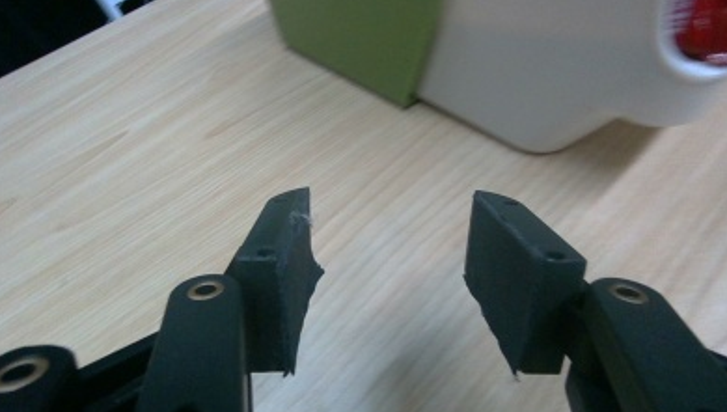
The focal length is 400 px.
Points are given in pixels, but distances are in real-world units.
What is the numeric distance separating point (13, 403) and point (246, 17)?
0.329 meters

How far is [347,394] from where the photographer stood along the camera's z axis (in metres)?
0.129

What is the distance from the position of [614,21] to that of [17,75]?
44.1 cm

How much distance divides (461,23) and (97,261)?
190 millimetres

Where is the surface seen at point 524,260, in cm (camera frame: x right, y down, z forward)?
(3.1, 1.0, 7.8)

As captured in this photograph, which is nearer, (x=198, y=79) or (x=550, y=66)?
(x=550, y=66)

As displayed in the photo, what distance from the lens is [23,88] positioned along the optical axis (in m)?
0.325

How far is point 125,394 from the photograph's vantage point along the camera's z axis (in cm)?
6.3

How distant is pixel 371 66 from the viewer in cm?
20.5

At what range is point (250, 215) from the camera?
0.608 ft

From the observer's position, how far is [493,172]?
17.3 centimetres

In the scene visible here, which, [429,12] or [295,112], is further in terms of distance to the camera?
[295,112]

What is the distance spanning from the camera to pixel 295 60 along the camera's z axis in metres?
0.264

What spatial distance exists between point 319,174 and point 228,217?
1.86 inches

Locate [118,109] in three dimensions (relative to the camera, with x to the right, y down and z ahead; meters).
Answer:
(-0.169, -0.067, 0.272)

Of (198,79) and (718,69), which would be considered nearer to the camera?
(718,69)

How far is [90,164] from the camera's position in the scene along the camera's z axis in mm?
236

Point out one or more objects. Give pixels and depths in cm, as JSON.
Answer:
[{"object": "matt green lid", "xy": [360, 34], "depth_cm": 19.5}]
